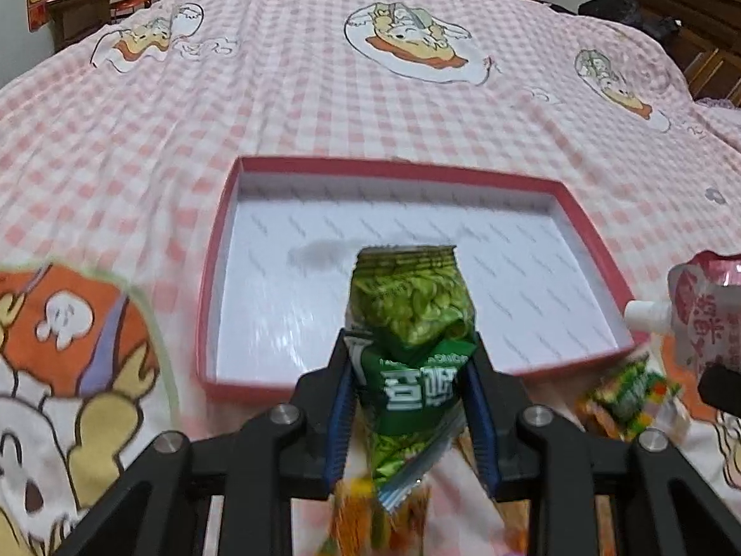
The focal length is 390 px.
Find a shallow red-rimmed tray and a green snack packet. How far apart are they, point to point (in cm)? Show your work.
Shallow red-rimmed tray: pixel (550, 293), depth ≈ 27.8 cm
Green snack packet: pixel (409, 339), depth ≈ 9.3 cm
Offset across the image ≈ 11.0 cm
Depth offset = 27.8 − 9.3 = 18.5 cm
Distance = √(offset across the image² + depth offset²) = √(11.0² + 18.5²) = 21.5 cm
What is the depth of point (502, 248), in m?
0.299
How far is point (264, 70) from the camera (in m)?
0.450
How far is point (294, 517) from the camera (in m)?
0.150
